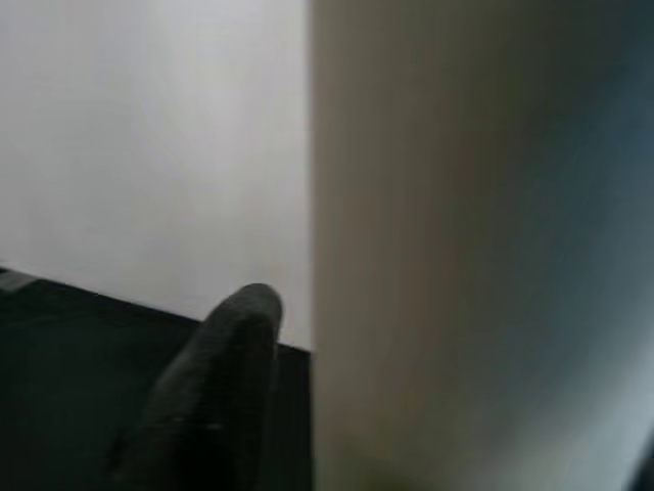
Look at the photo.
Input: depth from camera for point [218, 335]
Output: ~0.073 meters
